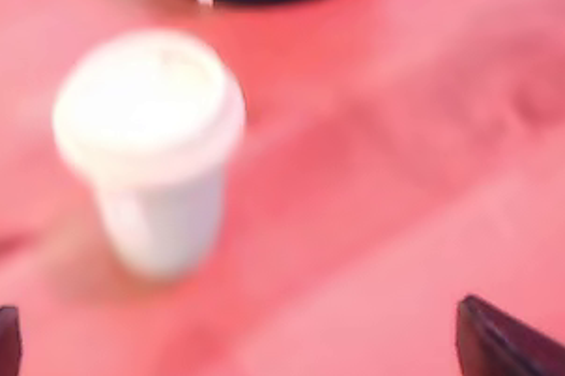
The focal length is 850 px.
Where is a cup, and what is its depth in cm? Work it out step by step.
Location: (150, 109)
Edge pixels: (92, 188), (242, 103)
Span in pixels = √((242 - 92)² + (188 - 103)²) = 172 px
Physical span ≈ 3.2 cm
Distance = focal length × physical span / span in pixels = 850 × 3.2 / 172 = 15.8 cm
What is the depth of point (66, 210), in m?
0.198
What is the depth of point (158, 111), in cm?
15.8
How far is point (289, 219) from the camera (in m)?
0.193
